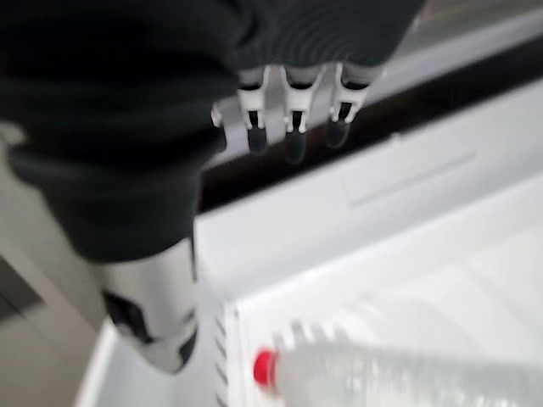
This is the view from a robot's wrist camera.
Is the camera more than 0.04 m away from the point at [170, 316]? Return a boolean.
True
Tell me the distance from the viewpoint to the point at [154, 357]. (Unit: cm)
About 9.3 cm.
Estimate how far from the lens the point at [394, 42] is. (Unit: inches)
About 2.8 in.
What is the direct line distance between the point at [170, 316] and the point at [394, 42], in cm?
About 9.9 cm.
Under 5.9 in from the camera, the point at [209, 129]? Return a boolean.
True
